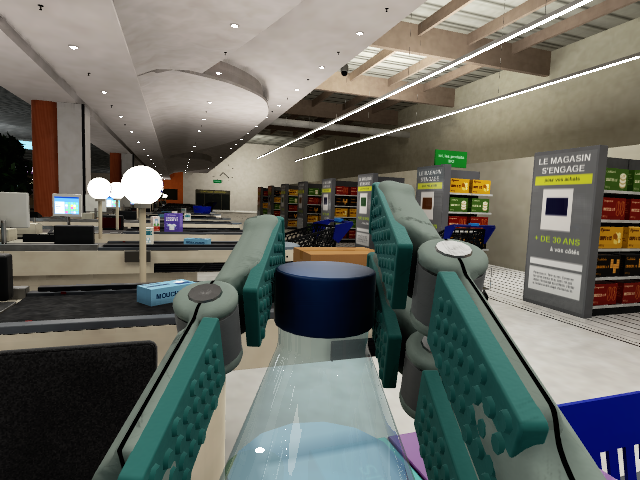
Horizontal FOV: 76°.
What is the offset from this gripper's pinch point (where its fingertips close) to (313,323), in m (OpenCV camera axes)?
(-0.004, 0.015, -0.018)

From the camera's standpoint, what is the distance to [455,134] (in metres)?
23.406

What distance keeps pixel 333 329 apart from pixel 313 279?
1.5 centimetres

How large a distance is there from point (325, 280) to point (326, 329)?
14 millimetres

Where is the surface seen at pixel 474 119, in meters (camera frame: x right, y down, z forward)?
(8.211, -6.404, 21.916)

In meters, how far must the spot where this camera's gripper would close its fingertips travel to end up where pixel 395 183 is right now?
0.034

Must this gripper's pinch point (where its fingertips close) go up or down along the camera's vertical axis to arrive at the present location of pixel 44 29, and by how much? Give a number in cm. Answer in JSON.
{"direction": "up", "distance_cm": 246.4}

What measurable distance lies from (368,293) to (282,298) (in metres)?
0.025

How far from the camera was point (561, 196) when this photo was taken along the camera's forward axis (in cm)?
534.8

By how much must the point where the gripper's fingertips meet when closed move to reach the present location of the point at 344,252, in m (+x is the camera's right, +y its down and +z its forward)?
(0.110, 0.049, 1.755)

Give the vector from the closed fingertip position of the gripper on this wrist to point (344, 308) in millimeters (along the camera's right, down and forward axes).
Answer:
(5, 11, -17)

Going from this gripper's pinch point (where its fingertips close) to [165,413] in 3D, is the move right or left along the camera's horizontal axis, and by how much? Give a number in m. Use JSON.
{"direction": "left", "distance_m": 0.027}

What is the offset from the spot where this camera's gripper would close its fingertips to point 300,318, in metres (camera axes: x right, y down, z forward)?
(-0.007, 0.014, -0.016)

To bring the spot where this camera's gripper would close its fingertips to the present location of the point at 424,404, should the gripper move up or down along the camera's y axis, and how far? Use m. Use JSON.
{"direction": "down", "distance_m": 0.028}

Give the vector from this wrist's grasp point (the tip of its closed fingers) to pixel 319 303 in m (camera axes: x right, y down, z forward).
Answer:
(-0.002, 0.009, -0.018)

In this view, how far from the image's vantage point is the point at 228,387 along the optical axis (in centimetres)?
287.3

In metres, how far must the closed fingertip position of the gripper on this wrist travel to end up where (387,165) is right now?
31.729

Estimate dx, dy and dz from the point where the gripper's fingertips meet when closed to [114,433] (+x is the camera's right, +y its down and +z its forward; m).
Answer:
(-0.566, 0.523, 1.002)

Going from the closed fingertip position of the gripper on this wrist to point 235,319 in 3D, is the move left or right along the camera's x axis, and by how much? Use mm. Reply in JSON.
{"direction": "left", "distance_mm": 22}

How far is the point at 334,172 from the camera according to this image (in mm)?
41343
